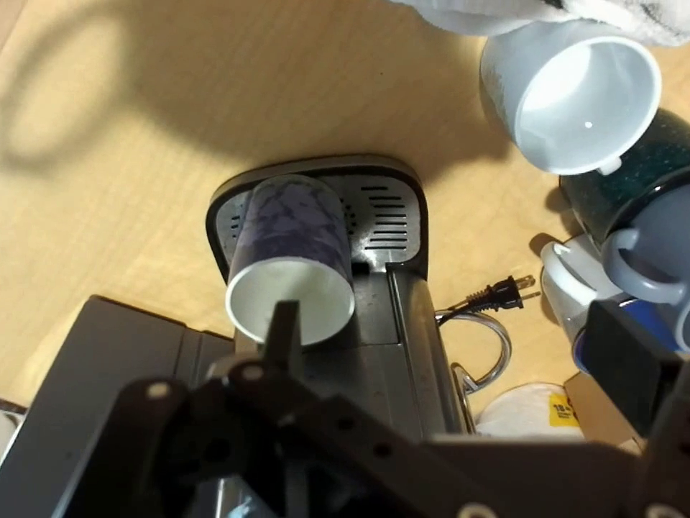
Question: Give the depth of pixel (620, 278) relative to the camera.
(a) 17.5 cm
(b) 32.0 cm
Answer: b

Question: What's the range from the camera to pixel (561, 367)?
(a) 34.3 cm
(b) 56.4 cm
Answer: b

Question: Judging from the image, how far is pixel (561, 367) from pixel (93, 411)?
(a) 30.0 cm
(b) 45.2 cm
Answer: b

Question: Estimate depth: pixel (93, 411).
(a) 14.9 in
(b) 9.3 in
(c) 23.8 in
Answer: a

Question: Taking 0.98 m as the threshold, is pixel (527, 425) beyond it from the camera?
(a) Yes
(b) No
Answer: b

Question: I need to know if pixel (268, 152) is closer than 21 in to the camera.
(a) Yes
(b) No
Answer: a

